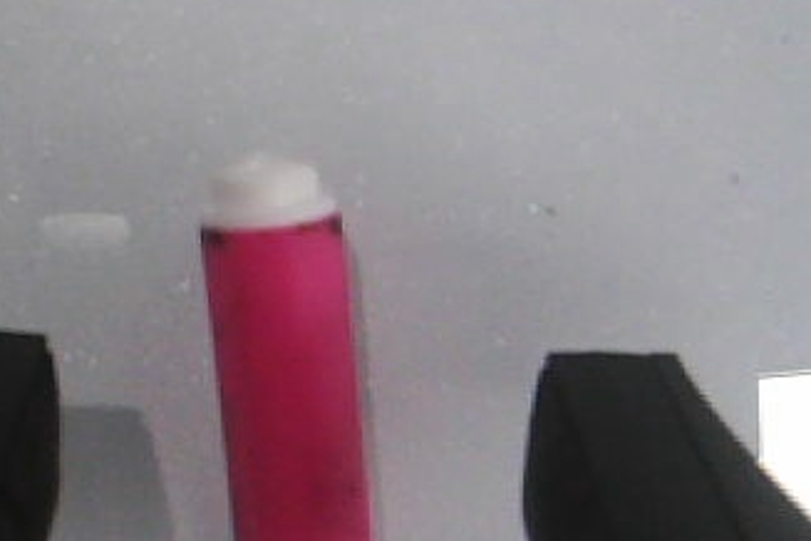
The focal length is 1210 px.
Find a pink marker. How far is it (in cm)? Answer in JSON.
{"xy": [271, 227], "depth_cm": 13.2}
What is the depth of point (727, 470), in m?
0.094
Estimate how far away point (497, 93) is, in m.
0.140
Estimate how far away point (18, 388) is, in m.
0.103
